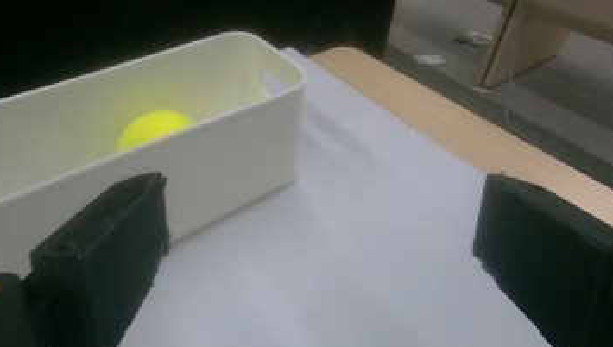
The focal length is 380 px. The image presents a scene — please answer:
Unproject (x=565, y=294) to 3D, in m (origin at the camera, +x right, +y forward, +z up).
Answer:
(0.051, 0.077, -0.024)

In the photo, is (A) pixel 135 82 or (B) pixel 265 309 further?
(A) pixel 135 82

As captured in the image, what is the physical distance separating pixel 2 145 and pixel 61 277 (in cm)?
24.9

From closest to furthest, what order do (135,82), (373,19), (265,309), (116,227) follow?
(116,227) → (265,309) → (135,82) → (373,19)

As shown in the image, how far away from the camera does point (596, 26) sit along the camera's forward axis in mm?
1290

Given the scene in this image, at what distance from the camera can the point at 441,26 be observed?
2148mm

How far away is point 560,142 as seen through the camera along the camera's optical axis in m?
1.450

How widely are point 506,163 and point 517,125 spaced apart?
4.346 feet

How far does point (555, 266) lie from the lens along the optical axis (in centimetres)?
7.9

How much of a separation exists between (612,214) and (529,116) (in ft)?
4.679

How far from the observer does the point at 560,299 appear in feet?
0.256

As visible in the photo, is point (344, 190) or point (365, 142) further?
point (365, 142)

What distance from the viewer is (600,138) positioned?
1473 mm

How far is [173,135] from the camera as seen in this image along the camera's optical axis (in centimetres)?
20.5

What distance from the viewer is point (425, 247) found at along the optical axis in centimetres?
26.9

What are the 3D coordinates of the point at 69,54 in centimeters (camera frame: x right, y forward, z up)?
(-66.8, 101.1, 33.7)

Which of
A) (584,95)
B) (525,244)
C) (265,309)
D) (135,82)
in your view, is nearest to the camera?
(525,244)

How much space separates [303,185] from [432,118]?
0.190 m

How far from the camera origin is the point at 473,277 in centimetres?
25.4

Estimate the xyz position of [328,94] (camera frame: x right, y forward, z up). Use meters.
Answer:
(0.023, 0.402, 0.085)

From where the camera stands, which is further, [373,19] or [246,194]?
[373,19]

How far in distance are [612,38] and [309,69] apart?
4.386 ft

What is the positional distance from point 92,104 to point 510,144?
14.88 inches
